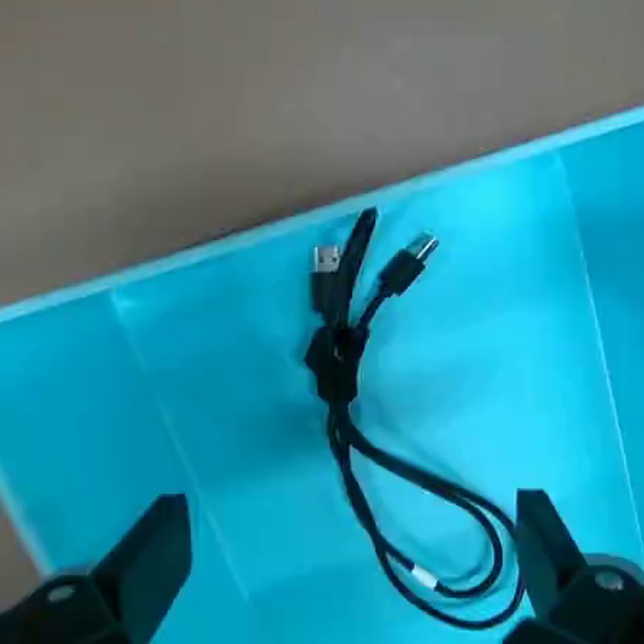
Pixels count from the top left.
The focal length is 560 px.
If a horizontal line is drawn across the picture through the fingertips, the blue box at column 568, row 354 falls above it.
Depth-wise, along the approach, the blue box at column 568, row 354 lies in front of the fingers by 13.3 cm.
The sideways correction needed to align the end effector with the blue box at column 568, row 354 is 10.0 cm right.
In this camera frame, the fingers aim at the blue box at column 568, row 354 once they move up.
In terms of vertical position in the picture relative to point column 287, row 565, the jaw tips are further up.
